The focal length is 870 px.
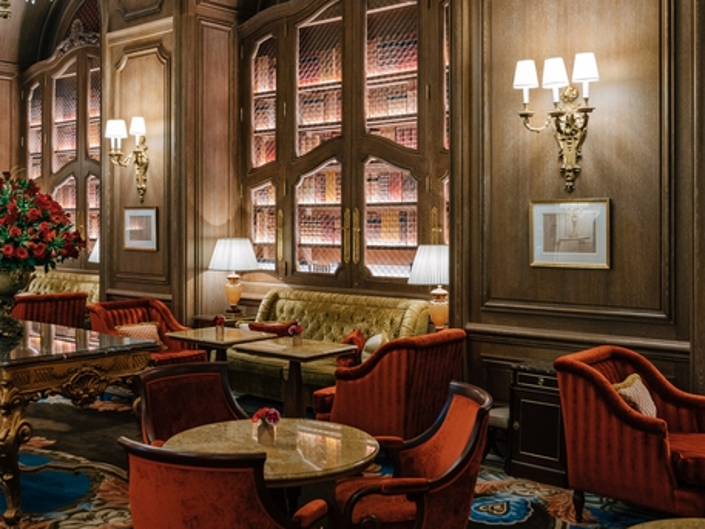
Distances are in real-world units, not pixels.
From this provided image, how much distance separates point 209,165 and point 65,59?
319 cm

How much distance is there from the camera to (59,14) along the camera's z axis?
404 inches

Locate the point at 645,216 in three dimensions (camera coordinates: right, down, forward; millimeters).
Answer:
(1663, -275, 4993)

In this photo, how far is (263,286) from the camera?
7.94 m

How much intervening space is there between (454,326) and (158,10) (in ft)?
13.8

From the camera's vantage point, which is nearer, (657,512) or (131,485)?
(131,485)

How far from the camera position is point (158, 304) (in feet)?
24.3

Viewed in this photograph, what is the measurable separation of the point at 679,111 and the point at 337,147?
3144 mm

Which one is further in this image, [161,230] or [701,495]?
[161,230]

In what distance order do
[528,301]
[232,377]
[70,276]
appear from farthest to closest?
[70,276], [232,377], [528,301]

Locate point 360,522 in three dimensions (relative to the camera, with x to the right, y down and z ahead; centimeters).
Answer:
(2, 89, 305)

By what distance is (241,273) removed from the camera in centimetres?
814

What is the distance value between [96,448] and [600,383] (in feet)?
10.9

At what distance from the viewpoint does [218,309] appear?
26.1ft

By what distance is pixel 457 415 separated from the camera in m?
3.50

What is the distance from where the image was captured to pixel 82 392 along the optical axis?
14.1 feet

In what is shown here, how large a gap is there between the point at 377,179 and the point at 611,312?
2.61 metres

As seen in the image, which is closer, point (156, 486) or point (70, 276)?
point (156, 486)

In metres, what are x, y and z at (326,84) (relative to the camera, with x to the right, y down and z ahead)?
(-0.23, -1.57, 7.47)

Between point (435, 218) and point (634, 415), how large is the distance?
2.95 metres

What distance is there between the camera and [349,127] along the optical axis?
7.23 metres

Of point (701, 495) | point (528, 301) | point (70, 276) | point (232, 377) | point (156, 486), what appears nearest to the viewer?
point (156, 486)

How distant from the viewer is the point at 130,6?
811cm
